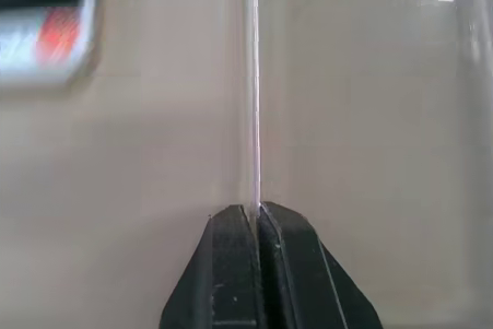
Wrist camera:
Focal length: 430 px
Would the white smartphone be left of centre in a horizontally flipped copy of this image? -> No
If the white smartphone must end up exactly halfway across the photo, which way does it travel, left or right? -> Right
